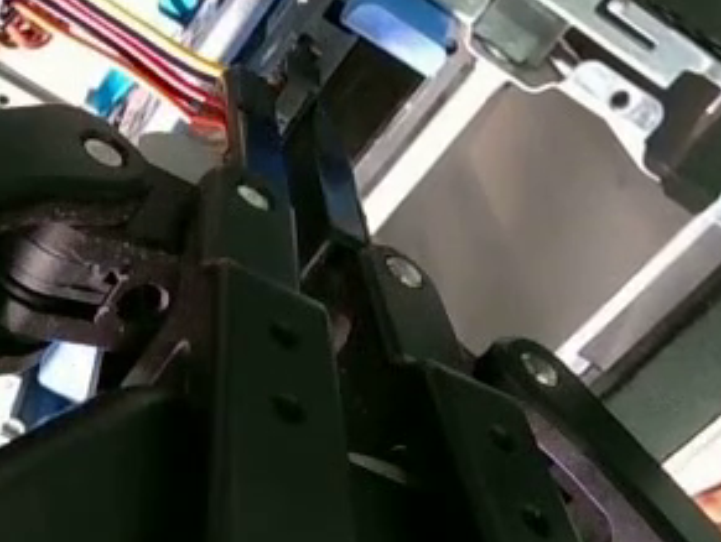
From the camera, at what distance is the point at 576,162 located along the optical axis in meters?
0.24

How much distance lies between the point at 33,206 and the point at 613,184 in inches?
5.98

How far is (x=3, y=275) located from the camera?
0.339ft

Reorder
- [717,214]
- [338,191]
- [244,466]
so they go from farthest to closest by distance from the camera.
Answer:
[717,214] → [338,191] → [244,466]

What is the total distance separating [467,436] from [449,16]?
0.08 m

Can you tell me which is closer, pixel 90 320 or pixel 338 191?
pixel 90 320

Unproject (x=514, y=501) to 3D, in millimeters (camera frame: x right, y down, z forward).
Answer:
(13, 20, 91)

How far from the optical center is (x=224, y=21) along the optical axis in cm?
16.4

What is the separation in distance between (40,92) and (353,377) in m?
0.23

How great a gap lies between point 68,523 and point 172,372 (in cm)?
2.7

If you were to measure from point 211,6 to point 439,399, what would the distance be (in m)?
0.11

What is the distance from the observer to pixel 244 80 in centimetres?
15.1

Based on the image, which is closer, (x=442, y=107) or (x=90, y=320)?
(x=90, y=320)

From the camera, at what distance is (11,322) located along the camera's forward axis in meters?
0.10

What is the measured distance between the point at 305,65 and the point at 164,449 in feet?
0.29

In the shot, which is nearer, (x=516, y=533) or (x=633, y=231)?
(x=516, y=533)

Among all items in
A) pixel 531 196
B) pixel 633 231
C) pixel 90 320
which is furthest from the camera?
pixel 531 196

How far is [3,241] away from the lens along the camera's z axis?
0.332 ft

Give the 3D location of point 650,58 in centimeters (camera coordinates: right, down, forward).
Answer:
(4.1, -3.1, 14.7)

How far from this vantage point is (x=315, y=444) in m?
0.08

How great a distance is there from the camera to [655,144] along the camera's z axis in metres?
0.16

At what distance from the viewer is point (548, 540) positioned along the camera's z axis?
0.292ft

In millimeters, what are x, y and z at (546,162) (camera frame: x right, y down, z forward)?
(46, -28, 259)
